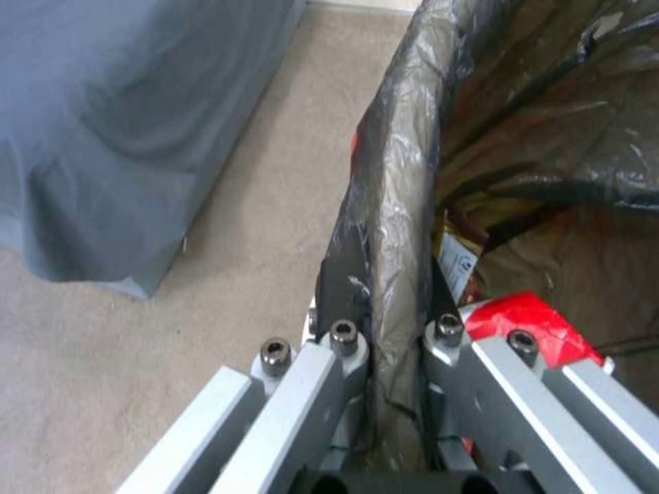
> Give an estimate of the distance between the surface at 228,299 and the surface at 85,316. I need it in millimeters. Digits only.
257
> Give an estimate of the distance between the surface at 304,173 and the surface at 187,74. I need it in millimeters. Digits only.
262
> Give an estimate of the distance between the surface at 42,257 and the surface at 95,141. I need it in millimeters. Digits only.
115
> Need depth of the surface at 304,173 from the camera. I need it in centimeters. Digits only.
68.7
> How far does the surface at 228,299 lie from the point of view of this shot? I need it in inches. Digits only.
22.6
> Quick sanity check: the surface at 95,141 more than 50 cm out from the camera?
no
